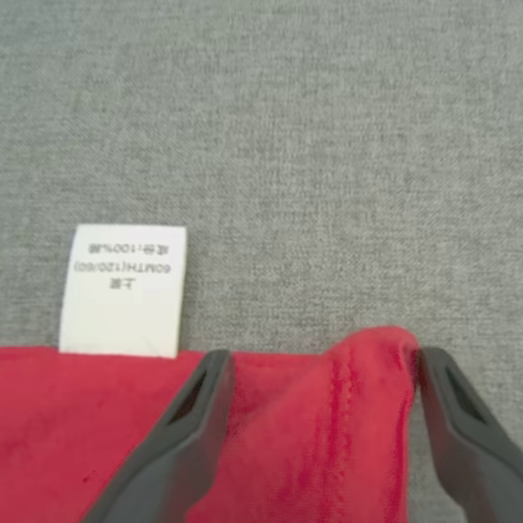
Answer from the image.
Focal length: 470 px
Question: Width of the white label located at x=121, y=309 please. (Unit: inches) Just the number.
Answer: 1

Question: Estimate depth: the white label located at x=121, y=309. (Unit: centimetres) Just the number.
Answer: 11

